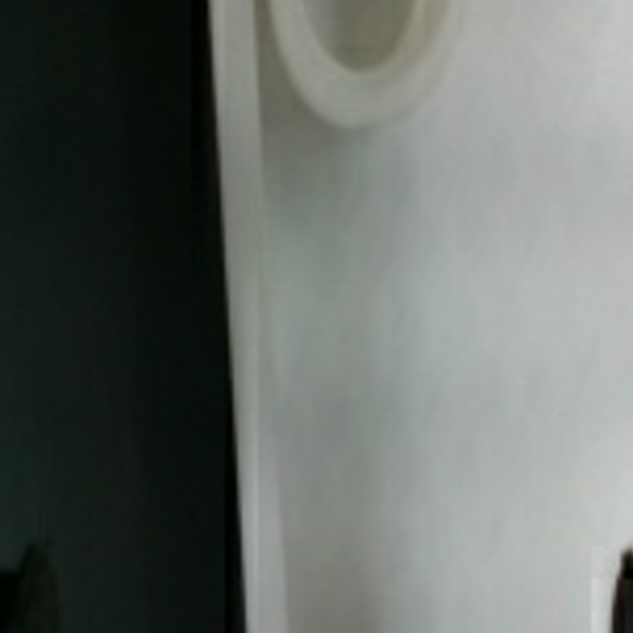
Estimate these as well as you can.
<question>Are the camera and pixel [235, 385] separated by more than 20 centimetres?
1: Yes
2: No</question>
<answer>2</answer>
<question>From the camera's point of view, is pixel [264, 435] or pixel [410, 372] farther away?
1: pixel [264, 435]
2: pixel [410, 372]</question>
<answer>2</answer>
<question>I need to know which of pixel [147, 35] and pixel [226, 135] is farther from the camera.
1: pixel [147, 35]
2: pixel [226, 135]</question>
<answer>1</answer>
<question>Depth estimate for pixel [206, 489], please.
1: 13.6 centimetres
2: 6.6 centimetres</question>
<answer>1</answer>
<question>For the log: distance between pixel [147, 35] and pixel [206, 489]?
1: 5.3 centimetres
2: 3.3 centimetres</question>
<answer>1</answer>
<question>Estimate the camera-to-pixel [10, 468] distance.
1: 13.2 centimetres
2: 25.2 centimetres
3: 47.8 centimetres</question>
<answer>1</answer>
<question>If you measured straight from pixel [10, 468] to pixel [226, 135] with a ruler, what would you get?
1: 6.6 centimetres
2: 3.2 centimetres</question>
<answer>1</answer>
